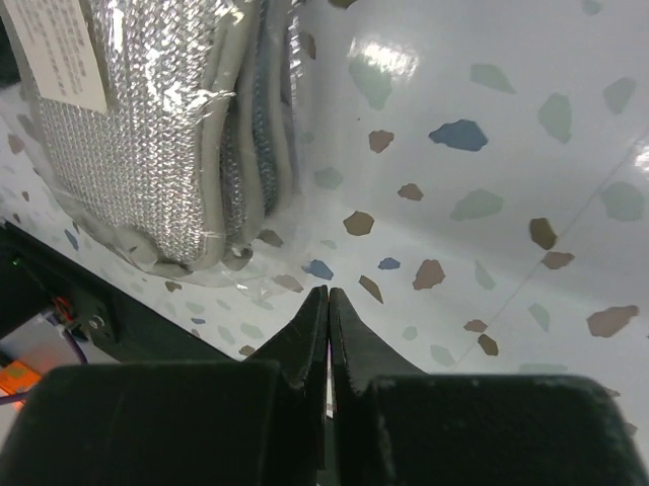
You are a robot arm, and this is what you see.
what is distance of pixel (363,244) to the camera
(in inches) No need to be exact. Number only.
Answer: 7
what is distance of pixel (207,261) to the camera
(in inches) No need to be exact. Number only.
Answer: 6
what is distance of pixel (205,77) to the camera
(in inches) No need to be exact. Number only.
Answer: 4
what is distance of pixel (475,94) to the camera
(in inches) No need to be exact. Number only.
Answer: 5
